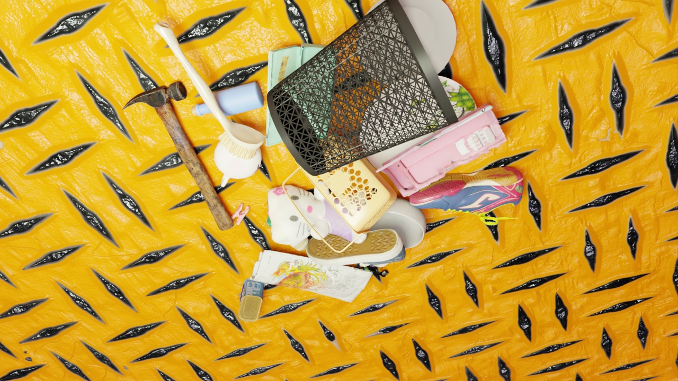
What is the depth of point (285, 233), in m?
1.06
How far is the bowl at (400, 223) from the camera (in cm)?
105.1
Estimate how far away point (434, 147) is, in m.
0.88
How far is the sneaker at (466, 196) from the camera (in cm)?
100.7
